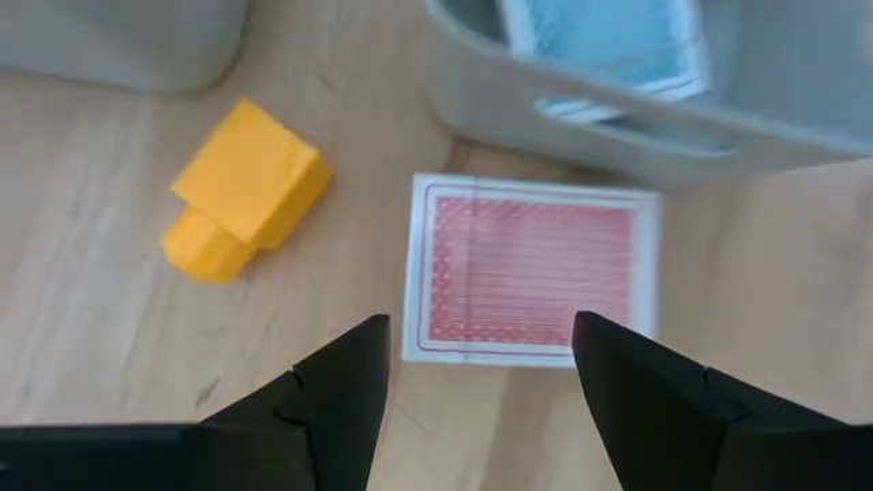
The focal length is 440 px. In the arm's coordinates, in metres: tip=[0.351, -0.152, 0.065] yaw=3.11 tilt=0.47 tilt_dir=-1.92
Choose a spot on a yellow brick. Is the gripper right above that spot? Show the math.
Yellow brick: pixel (246, 190)
Going straight down, the gripper lands at: (448, 317)
Offset right in the picture ≈ -0.066 m
Offset up in the picture ≈ 0.041 m
Picture right, in the arm's axes = (cos(yaw), sin(yaw)) = (cos(3.11), sin(3.11)) = (-1.000, 0.032)
Picture up, in the arm's axes = (-sin(yaw), cos(yaw)) = (-0.032, -1.000)
Move = offset right × picture right + offset up × picture up = -0.066 × (-1.000, 0.032) + 0.041 × (-0.032, -1.000) = (0.065, -0.043) m
New position = tip + move = (0.351, -0.152) + (0.065, -0.043) = (0.416, -0.195) m
Distance to move = √(0.065² + (-0.043)²) = 0.078 m
Lined up (within 0.02 m)? 0.078 ≥ 0.02, so no
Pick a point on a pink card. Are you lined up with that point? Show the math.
Pink card: pixel (531, 268)
Going straight down, the gripper lands at: (448, 317)
Offset right in the picture ≈ 0.029 m
Offset up in the picture ≈ 0.018 m
Picture right, in the arm's axes = (cos(yaw), sin(yaw)) = (cos(3.11), sin(3.11)) = (-1.000, 0.032)
Picture up, in the arm's axes = (-sin(yaw), cos(yaw)) = (-0.032, -1.000)
Move = offset right × picture right + offset up × picture up = 0.029 × (-1.000, 0.032) + 0.018 × (-0.032, -1.000) = (-0.030, -0.017) m
New position = tip + move = (0.351, -0.152) + (-0.030, -0.017) = (0.321, -0.169) m
Distance to move = √((-0.030)² + (-0.017)²) = 0.034 m
Lined up (within 0.02 m)? 0.034 ≥ 0.02, so no
